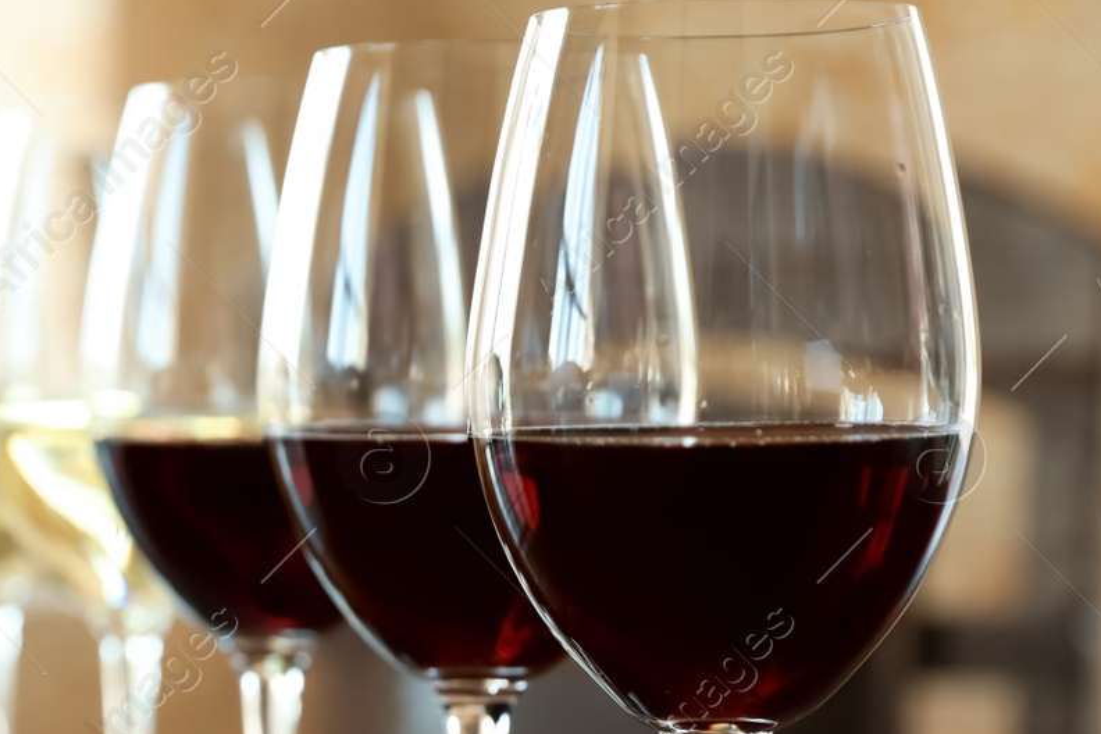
Give the depth of the red wine at 724,553 relative to the camera. -> ~55.4 centimetres
Compute the depth difference, the glass of white wine at 102,583 minus the glass of red wine at 420,594. -> ~15.7 centimetres
What's the camera's distance to point 743,373? -> ~54.3 centimetres
Camera distance of point 591,312? -> ~55.5 centimetres
Let me know the depth of point 719,284. -> ~54.7 centimetres
what depth is point 565,460 at -> ~55.6 centimetres
